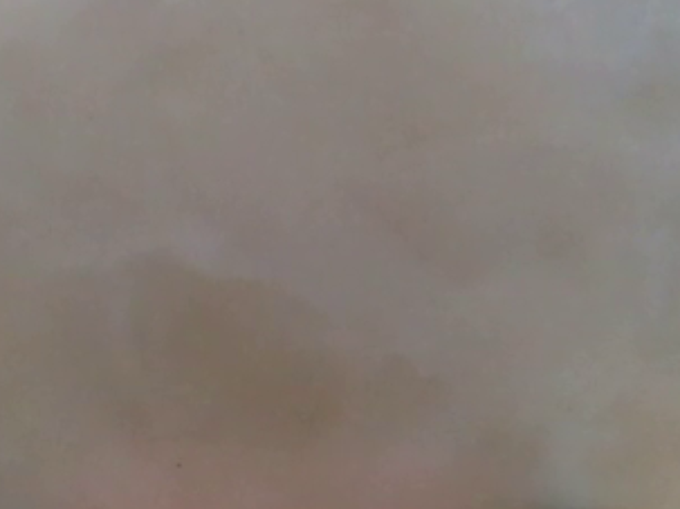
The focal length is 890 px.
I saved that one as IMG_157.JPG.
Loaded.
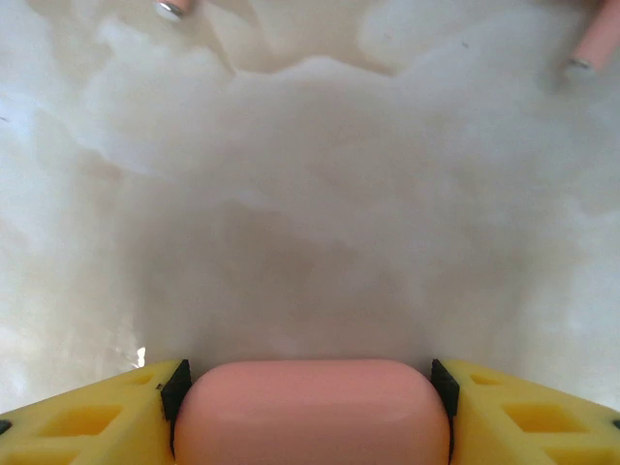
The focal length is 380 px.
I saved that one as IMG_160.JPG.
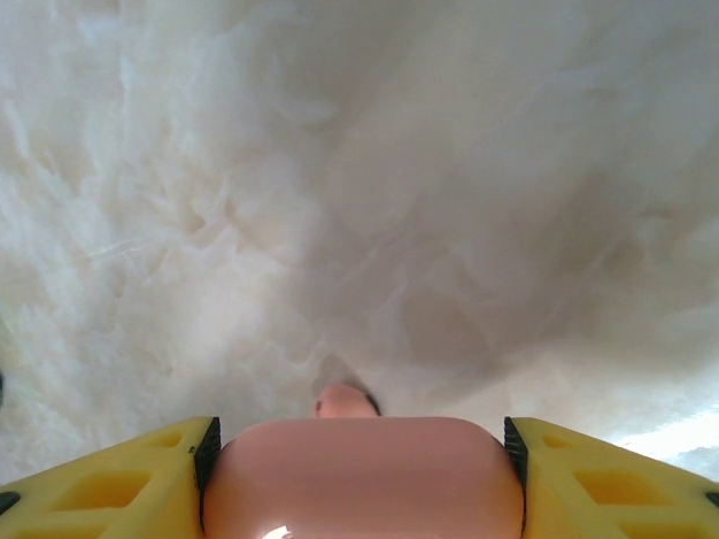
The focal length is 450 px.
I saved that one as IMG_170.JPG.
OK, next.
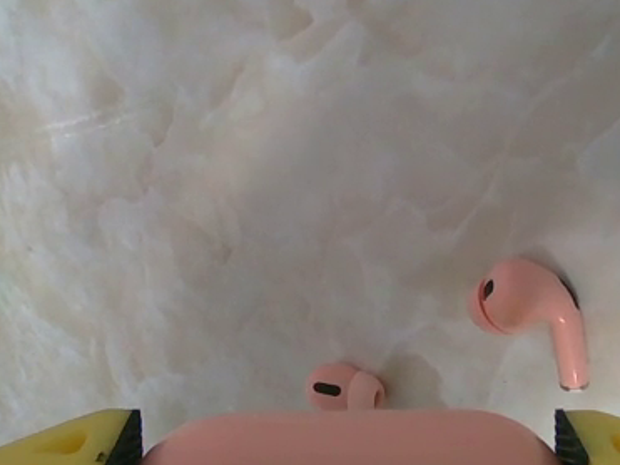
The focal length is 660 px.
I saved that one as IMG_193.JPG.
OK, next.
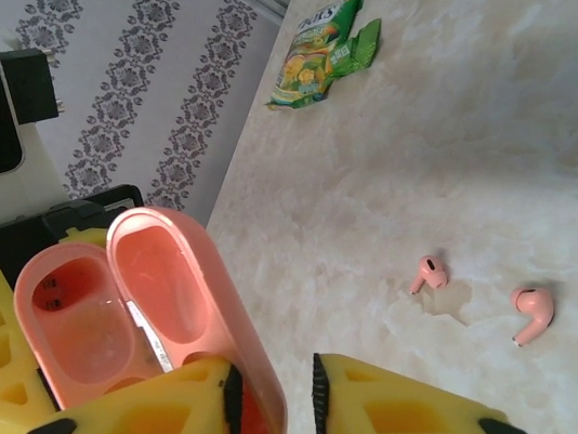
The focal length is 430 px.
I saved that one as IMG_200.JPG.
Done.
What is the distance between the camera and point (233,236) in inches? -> 24.5 in
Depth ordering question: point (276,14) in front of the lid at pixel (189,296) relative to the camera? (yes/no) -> No
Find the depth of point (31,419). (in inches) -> 3.3 in
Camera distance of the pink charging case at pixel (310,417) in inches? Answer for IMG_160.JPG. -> 2.8 in
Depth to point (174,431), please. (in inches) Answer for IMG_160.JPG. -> 3.1 in
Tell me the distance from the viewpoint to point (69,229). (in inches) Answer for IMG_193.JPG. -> 11.6 in
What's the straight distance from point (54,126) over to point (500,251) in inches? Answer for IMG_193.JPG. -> 7.7 in
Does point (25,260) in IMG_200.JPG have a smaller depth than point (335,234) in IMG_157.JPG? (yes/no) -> No
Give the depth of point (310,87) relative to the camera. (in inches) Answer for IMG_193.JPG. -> 6.6 in
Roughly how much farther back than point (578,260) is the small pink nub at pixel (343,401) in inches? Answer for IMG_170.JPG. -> 1.6 in
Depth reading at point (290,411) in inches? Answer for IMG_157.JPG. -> 3.5 in
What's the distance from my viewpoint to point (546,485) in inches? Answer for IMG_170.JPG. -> 2.7 in
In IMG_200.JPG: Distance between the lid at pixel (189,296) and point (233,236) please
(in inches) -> 21.2 in
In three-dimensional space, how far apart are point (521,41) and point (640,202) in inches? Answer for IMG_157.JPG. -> 0.8 in
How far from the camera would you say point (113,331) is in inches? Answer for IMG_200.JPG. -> 3.9 in
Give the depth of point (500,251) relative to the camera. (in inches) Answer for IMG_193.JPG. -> 5.8 in
